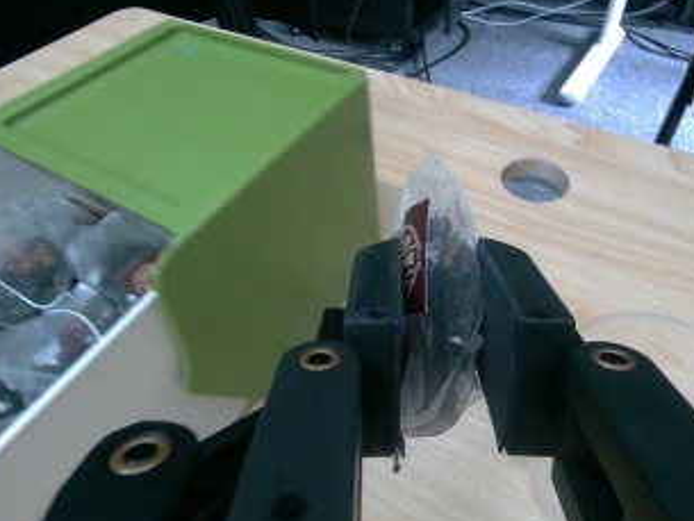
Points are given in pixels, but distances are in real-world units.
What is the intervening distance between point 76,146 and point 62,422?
11.8 centimetres

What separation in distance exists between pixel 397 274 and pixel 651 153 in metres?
0.366

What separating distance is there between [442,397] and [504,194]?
0.289 meters

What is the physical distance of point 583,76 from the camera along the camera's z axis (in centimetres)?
145.2

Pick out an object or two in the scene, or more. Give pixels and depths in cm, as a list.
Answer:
- tea bag [435, 287]: 9.3 cm

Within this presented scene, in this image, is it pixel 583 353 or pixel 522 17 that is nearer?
pixel 583 353

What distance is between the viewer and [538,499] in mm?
220

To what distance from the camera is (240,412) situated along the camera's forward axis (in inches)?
10.08

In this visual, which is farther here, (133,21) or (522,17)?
(522,17)

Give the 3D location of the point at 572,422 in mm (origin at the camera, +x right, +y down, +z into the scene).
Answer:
(33, 24, 70)

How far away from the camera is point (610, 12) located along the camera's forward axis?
1507 millimetres

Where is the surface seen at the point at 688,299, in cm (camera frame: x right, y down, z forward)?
(20.4, 2.3, 27.7)

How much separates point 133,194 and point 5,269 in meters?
0.074

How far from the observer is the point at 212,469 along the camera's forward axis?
0.213 ft

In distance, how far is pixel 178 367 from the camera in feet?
0.652

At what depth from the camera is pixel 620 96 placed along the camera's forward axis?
1414 millimetres

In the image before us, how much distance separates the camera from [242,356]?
227 mm

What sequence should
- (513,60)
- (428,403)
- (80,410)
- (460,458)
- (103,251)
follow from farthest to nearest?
(513,60) > (460,458) > (103,251) > (80,410) > (428,403)
